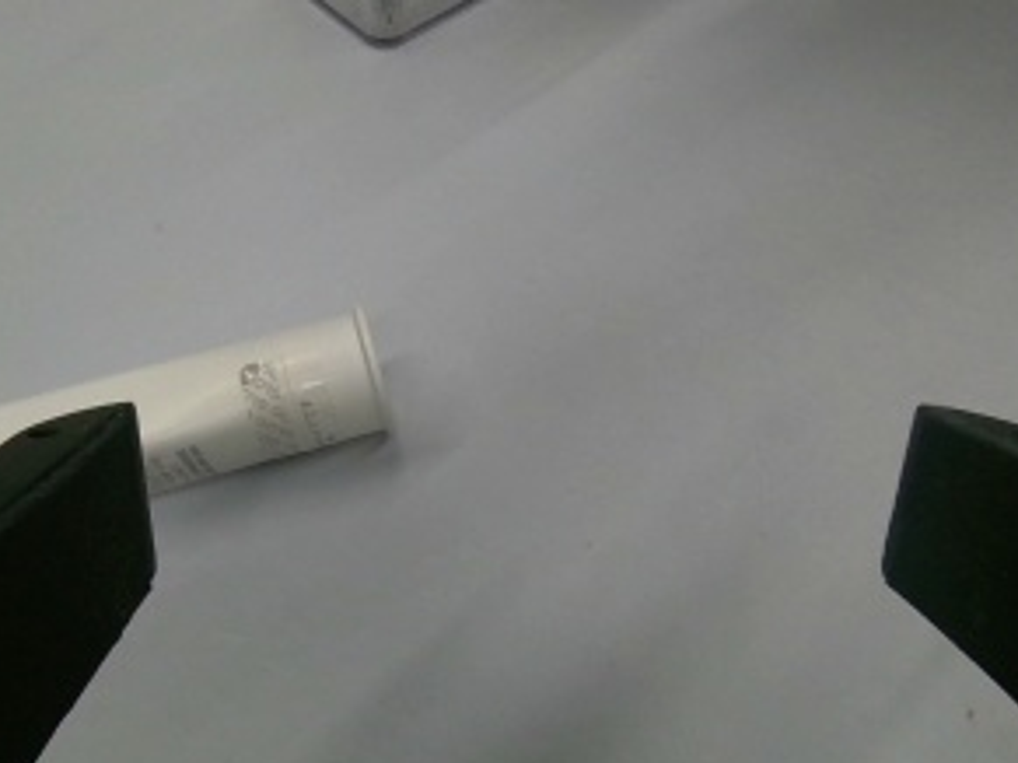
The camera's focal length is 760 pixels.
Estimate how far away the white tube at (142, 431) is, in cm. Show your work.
Physical span ≈ 2.4 cm
Opposite edges: (127, 372), (157, 491)
Span in pixels = sqrt((157 - 127)^2 + (491 - 372)^2) = 123 px
Distance = focal length * physical span / span in pixels = 760 * 2.4 / 123 = 14.8 cm
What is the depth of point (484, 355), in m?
0.171
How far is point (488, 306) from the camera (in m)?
0.177
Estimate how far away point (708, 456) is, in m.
0.157
